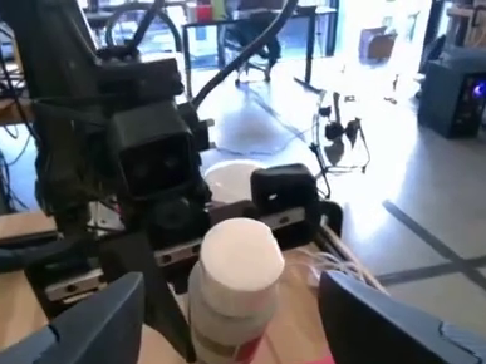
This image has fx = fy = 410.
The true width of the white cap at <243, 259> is 2.5 cm.
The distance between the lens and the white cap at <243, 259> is 12.6 cm.
